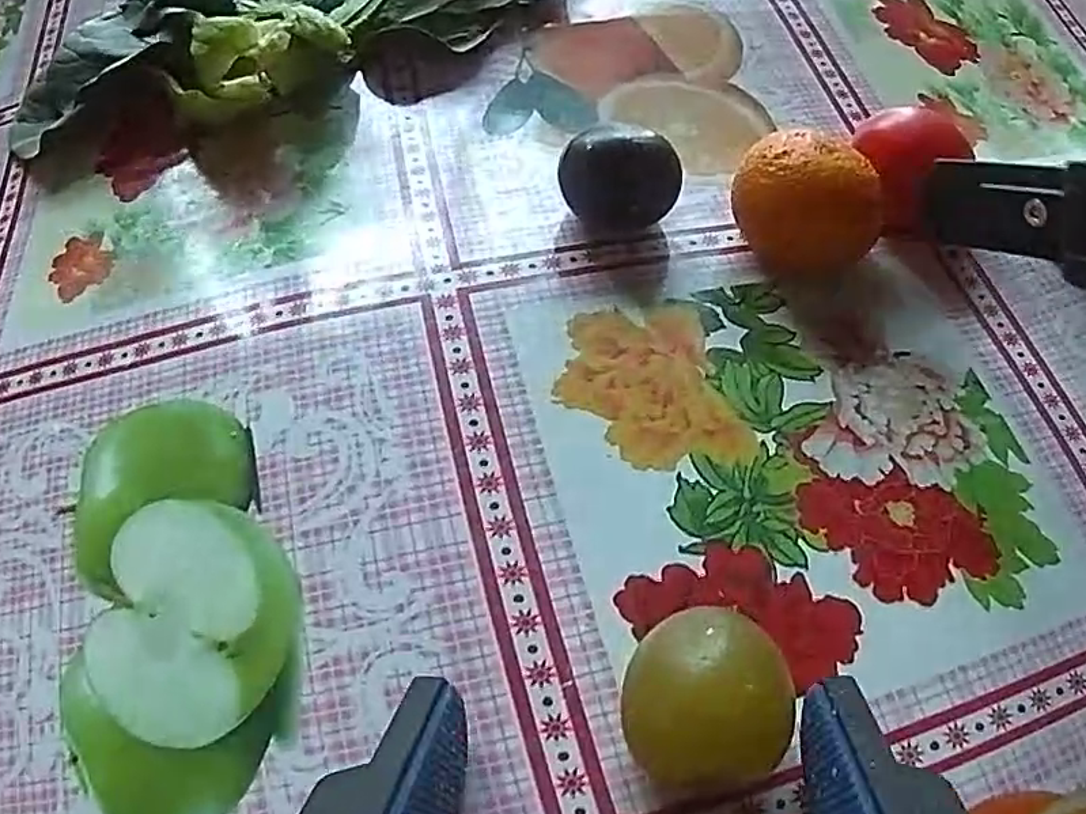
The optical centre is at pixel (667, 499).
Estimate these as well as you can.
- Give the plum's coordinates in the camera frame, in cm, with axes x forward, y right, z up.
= (17.7, -0.2, 6.8)
